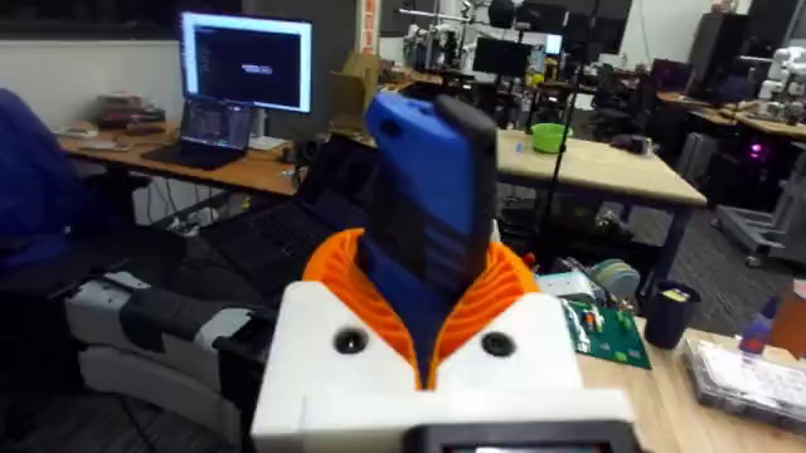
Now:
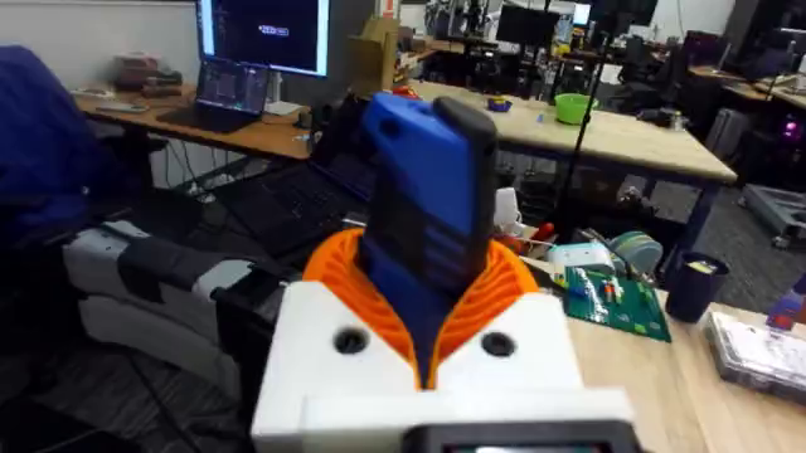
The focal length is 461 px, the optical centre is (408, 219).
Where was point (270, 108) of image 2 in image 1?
[254, 144]
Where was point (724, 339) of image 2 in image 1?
[700, 364]
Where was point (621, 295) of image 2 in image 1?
[602, 324]
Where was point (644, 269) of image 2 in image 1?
[623, 297]
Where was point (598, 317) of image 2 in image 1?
[581, 347]
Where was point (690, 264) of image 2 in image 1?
[665, 293]
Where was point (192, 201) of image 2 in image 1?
[176, 238]
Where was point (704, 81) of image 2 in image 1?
[672, 107]
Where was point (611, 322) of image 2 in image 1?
[593, 352]
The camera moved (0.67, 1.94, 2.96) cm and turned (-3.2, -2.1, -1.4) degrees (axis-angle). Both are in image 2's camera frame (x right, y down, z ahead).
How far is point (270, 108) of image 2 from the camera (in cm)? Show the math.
In image 1: (254, 144)
Lens distortion: small
With the camera's turn undone = (254, 144) rotated by (3.2, 2.1, 1.4) degrees = (273, 115)
Disparity in y = 115 - 108 = 7 px, too small to triangulate
Depth by eye ≈ 198.0 cm
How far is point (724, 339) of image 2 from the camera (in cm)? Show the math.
In image 1: (700, 364)
Lens distortion: small
With the camera's turn undone = (700, 364) rotated by (3.2, 2.1, 1.4) degrees = (716, 347)
Disparity in x = 716 - 724 = -8 px, too small to triangulate
Depth by eye ≈ 69.7 cm
